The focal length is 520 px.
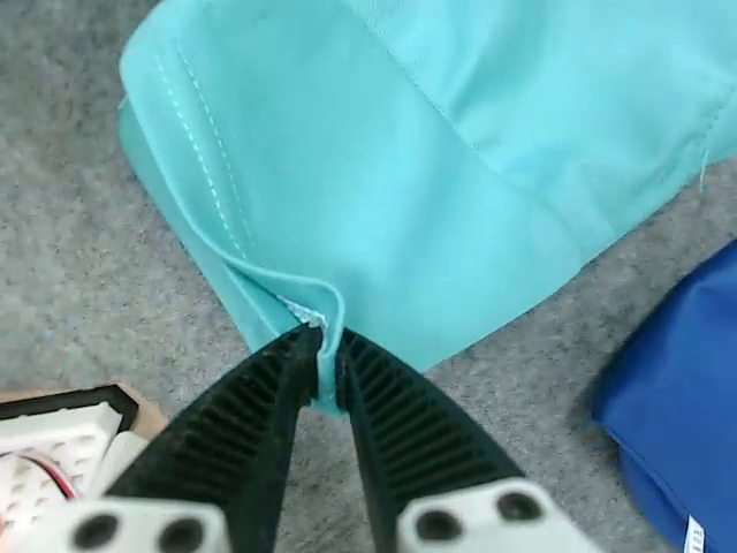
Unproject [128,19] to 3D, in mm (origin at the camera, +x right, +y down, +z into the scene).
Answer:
(-75, -81, 169)

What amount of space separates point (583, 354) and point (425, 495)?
0.547ft

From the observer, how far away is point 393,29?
169 millimetres

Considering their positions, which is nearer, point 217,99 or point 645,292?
point 217,99

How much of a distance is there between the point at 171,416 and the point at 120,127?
11.4 cm

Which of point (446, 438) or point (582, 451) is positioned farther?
point (582, 451)

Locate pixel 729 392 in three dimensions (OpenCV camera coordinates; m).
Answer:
(0.155, 0.052, 0.220)

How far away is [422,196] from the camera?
18.2 cm

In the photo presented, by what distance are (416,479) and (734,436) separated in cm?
21.2

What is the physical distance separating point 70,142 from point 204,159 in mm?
53

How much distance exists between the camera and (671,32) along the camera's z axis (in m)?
0.179

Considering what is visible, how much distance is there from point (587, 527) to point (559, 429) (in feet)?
0.205

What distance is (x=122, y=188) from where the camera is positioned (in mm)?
185

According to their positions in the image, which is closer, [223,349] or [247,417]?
[247,417]

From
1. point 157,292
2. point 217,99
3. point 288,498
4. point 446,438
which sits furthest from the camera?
point 288,498

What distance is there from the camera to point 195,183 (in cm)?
16.2

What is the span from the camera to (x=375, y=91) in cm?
17.4

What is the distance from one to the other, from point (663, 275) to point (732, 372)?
50 mm

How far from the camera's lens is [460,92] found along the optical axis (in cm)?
17.7

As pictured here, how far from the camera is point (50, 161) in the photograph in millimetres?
180

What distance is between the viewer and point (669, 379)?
21.2cm

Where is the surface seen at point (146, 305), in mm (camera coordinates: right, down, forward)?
(-82, 14, 199)

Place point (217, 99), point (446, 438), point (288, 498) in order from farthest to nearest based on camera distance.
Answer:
point (288, 498) → point (217, 99) → point (446, 438)
